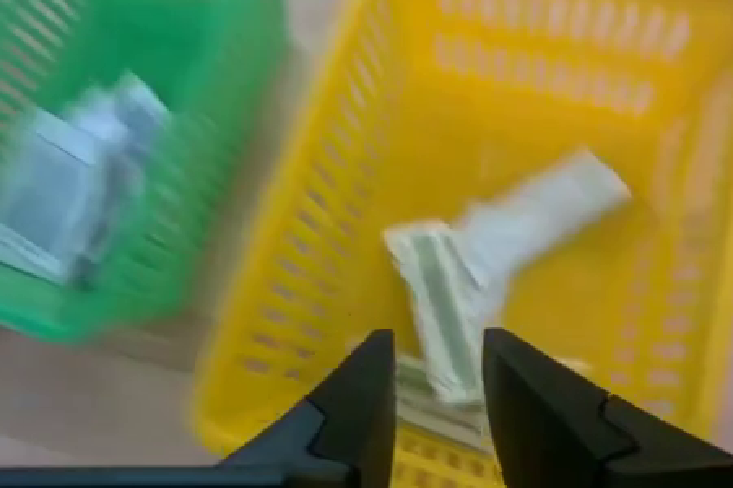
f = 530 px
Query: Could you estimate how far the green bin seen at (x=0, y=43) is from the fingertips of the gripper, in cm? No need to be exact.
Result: ~20 cm
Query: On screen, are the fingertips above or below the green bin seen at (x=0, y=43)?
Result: below
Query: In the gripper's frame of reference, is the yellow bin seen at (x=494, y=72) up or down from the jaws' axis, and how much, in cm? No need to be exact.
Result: 5 cm up
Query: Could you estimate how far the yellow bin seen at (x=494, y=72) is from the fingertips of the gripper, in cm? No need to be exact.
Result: ~12 cm
